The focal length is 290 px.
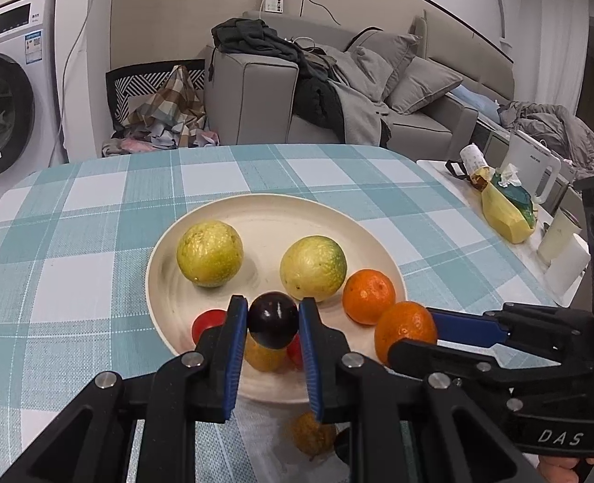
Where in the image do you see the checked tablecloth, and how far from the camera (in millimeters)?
(47,264), 187 millimeters

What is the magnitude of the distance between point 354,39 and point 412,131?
71.2 centimetres

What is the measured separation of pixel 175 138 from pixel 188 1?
29.14 inches

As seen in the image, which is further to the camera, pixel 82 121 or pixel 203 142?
pixel 203 142

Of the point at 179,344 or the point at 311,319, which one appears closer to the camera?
the point at 311,319

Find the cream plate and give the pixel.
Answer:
[373, 236]

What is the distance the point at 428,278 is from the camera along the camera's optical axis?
27.2 cm

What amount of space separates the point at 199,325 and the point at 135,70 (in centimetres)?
146.5

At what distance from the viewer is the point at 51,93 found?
0.612m

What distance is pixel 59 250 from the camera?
0.665 ft

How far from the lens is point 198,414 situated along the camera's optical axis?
0.066 metres

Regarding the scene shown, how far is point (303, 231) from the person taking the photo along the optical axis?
0.909ft

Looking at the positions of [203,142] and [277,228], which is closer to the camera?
[277,228]

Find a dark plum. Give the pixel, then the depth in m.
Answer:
[273,320], 0.118 m

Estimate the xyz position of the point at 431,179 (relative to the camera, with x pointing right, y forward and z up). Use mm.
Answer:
(241, 464, 108)

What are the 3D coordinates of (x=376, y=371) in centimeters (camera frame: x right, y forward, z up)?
(2.4, 7.7, -3.9)

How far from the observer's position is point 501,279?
0.293m

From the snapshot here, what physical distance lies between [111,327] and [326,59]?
120.0 centimetres

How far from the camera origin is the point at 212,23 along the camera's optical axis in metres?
1.095

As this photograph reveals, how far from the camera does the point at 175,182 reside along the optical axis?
318mm
